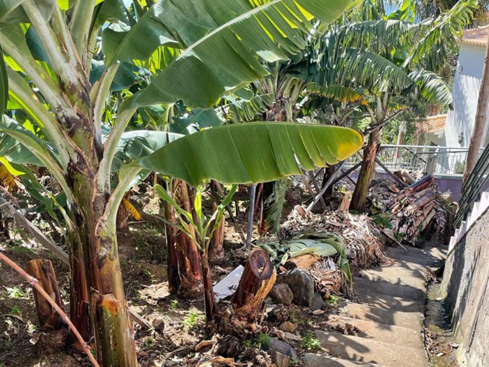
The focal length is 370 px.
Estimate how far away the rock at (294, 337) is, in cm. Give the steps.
Edge pixels: (284, 335), (301, 338)
True size: about 19.3 cm
Apparent size = sqrt((301 - 284)^2 + (338 - 335)^2) = 17 px
Distance from the camera = focal length * true size / apparent size = 370 * 19.3 / 17 = 420.1 cm
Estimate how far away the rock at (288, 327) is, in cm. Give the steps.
Edge pixels: (279, 326), (297, 326)
True size: about 19.5 cm
Apparent size = 297 - 279 = 18 px
Distance from the camera = focal length * true size / apparent size = 370 * 19.5 / 18 = 400.8 cm
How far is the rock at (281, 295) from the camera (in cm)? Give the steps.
Edge pixels: (269, 294), (293, 294)
True size: about 29.7 cm
Apparent size = 293 - 269 = 24 px
Distance from the camera = focal length * true size / apparent size = 370 * 29.7 / 24 = 457.9 cm
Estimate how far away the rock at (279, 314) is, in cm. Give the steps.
Edge pixels: (267, 314), (290, 314)
True size: about 26.2 cm
Apparent size = 290 - 267 = 23 px
Distance from the camera = focal length * true size / apparent size = 370 * 26.2 / 23 = 421.5 cm
